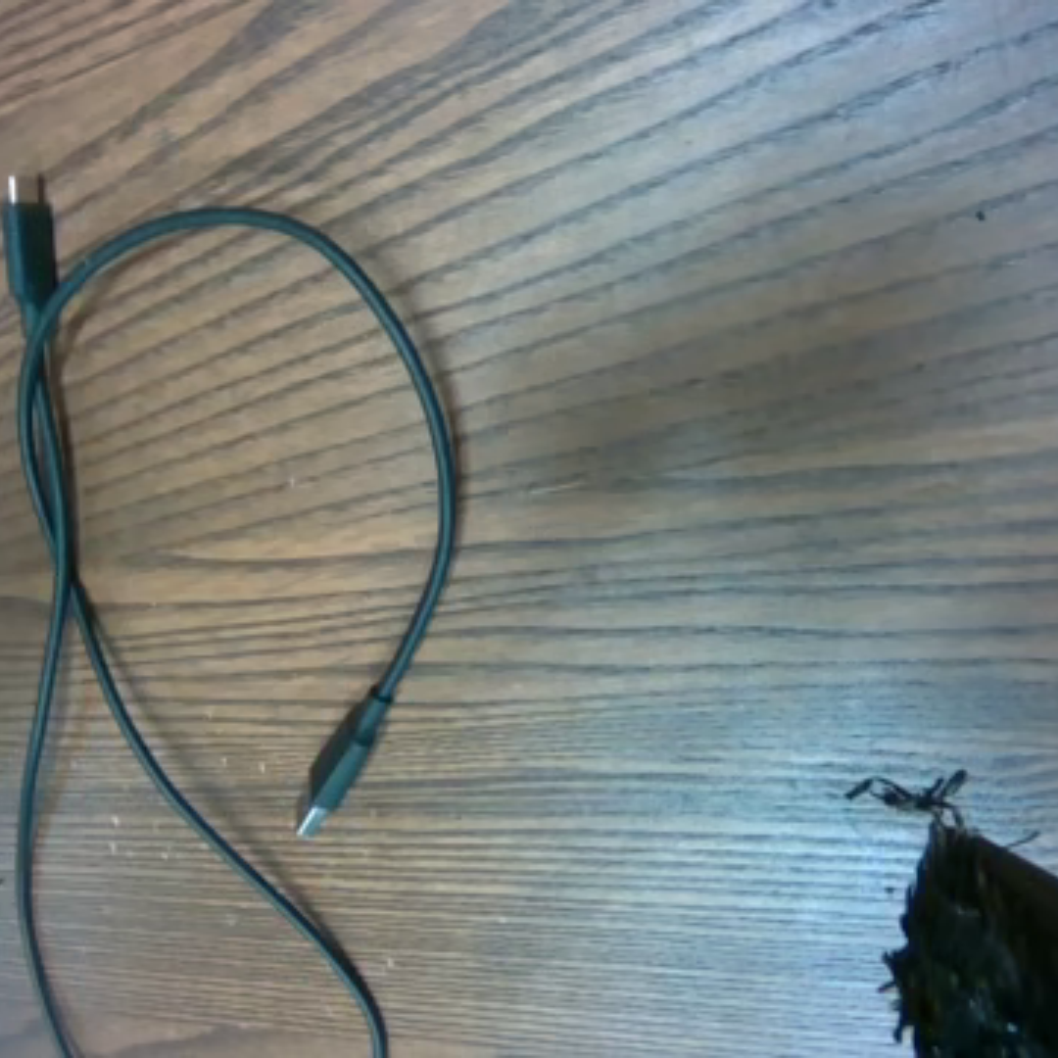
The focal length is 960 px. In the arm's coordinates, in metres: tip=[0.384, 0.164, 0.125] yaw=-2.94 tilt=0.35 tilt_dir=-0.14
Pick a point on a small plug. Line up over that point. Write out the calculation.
Small plug: at (339, 762)
Going straight down, the gripper lands at: (646, 511)
Offset right in the image ≈ -0.073 m
Offset up in the image ≈ -0.074 m
Image right, in the arm's axes = (cos(yaw), sin(yaw)) = (cos(-2.94), sin(-2.94)) = (-0.980, -0.200)
Image up, in the arm's axes = (-sin(yaw), cos(yaw)) = (0.200, -0.980)
Move = offset right × image right + offset up × image up = -0.073 × (-0.980, -0.200) + (-0.074) × (0.200, -0.980) = (0.057, 0.087) m
New position = tip + move = (0.384, 0.164) + (0.057, 0.087) = (0.441, 0.251) m
Length of the move = √(0.057² + 0.087²) = 0.104 m
Lined up before the move (within 0.02 m)? 0.104 ≥ 0.02, so no
